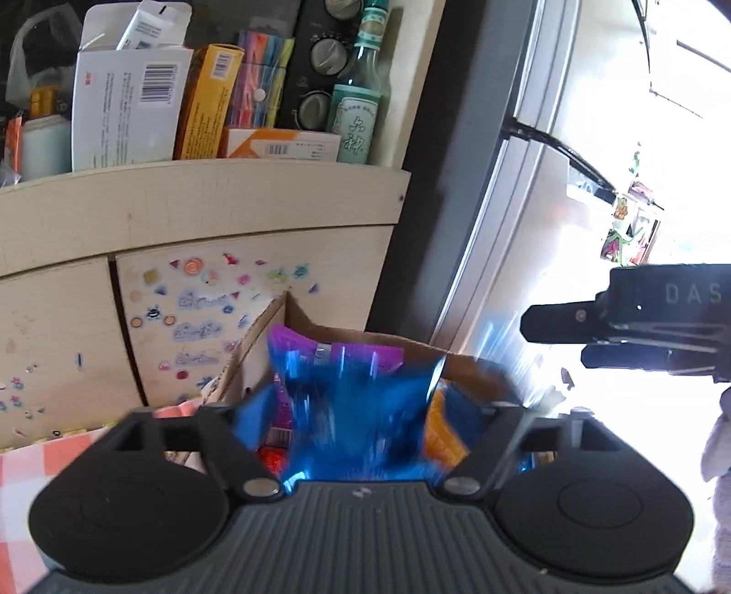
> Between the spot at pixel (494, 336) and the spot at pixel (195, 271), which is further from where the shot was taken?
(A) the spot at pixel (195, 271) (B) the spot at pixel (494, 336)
B
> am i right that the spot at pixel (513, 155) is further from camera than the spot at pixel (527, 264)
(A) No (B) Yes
A
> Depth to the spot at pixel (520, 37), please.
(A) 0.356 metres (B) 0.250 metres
B
